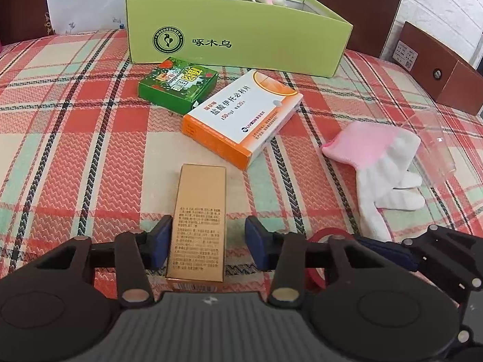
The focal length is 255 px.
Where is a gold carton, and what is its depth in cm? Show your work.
Location: (202, 200)
Edges: (173, 221), (225, 225)
Size in the image = sqrt((225 - 173)**2 + (225 - 221)**2) = 52 px
Actual size ~ 2.9 cm
Distance = focal length * actual size / size in the image = 255 * 2.9 / 52 = 14.2 cm
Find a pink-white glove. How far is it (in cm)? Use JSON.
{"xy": [381, 161], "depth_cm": 18.5}
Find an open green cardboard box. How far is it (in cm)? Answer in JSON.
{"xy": [237, 40], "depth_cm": 27.4}
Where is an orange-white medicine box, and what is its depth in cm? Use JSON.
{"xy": [244, 116], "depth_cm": 21.5}
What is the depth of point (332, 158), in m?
0.21
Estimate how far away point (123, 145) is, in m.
0.21
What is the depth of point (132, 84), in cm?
25.9
